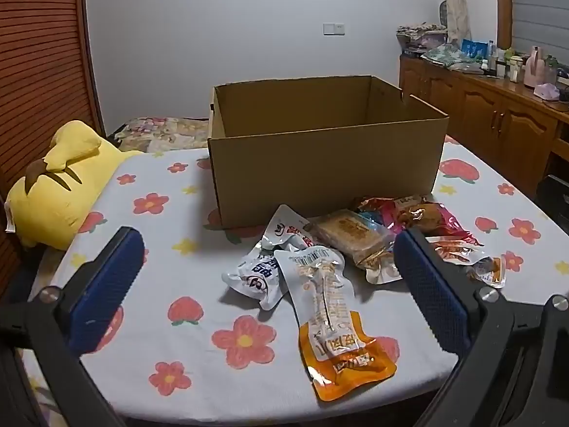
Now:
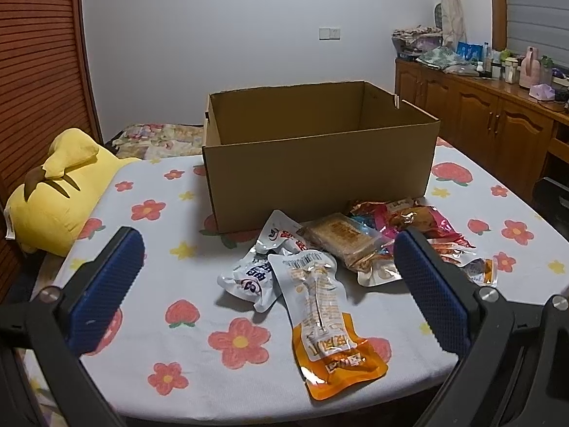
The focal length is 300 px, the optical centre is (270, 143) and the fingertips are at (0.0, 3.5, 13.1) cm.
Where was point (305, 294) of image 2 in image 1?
[312, 291]
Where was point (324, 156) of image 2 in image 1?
[332, 150]
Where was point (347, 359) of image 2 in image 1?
[355, 359]
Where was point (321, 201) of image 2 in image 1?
[327, 196]
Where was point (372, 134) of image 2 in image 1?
[380, 129]
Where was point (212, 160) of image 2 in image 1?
[217, 153]
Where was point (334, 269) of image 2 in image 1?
[342, 266]
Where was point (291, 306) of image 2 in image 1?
[298, 304]
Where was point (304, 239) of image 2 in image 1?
[311, 235]
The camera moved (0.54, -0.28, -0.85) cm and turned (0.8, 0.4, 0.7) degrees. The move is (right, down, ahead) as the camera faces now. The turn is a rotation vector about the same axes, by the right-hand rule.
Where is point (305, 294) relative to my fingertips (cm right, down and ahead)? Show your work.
Same point in image 1: (312, 291)
Lens distortion: too large to triangulate
Estimated depth ~ 25.0 cm
Right of the camera ~ 3.2 cm
Down from the camera ~ 13.9 cm
From the fingertips = (right, down, depth) - fingertips = (3.2, 13.9, 25.0) - (0.0, 3.5, 13.1) = (3.2, 10.4, 11.9) cm
Is that point where the fingertips would close? no
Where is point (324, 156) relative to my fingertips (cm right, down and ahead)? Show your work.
Same point in image 1: (332, 150)
Lens distortion: small
With the camera's turn undone = (332, 150) rotated by (-0.8, -0.4, -0.7) degrees = (330, 153)
Shift in x = 330 - 324 = 6 px, too small to triangulate
Estimated depth ~ 33.4 cm
Right of the camera ~ 6.2 cm
Down from the camera ~ 1.5 cm
From the fingertips = (right, down, depth) - fingertips = (6.2, 1.5, 33.4) - (0.0, 3.5, 13.1) = (6.2, -2.0, 20.3) cm
Is that point where the fingertips would close? no
